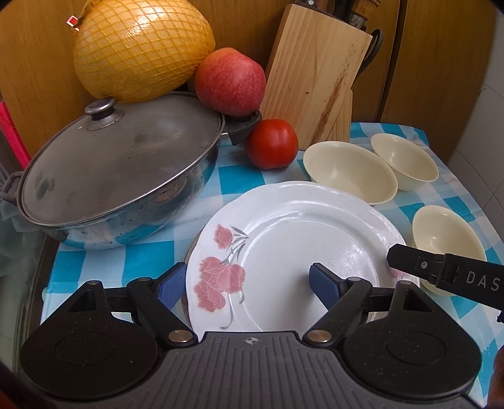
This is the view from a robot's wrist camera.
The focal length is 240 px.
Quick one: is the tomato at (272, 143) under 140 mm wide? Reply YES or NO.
YES
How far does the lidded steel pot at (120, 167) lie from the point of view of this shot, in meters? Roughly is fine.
About 0.17 m from the camera.
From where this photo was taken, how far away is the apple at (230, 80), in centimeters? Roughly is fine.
Roughly 21 cm.
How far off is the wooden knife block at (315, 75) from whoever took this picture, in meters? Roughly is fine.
Somewhere near 0.26 m.
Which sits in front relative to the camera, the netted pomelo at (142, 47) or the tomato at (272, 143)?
Should be the netted pomelo.
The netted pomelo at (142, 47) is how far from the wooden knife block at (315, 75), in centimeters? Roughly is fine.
About 21 cm, straight-line.
